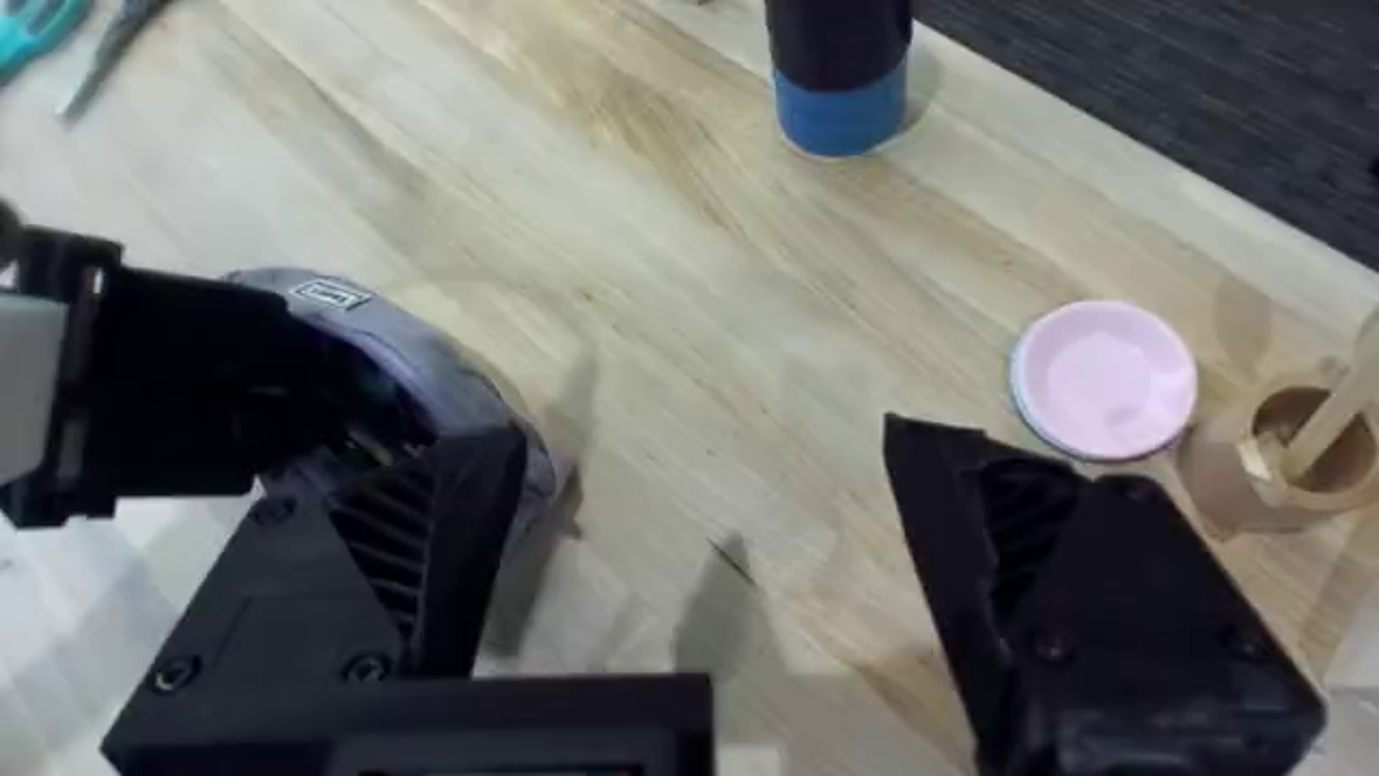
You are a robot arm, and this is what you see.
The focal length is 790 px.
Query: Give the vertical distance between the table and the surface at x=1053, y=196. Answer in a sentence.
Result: It's 0.0 cm up.
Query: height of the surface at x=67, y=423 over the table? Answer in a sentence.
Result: Its height is 18.2 cm.
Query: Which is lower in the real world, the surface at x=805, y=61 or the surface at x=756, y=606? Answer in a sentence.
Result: It's the surface at x=756, y=606.
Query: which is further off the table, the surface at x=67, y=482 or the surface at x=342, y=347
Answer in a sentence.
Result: It's the surface at x=67, y=482.
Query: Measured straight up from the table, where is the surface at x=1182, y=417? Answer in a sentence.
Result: Its height is 1.7 cm.
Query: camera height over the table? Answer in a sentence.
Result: It's 39.9 cm up.
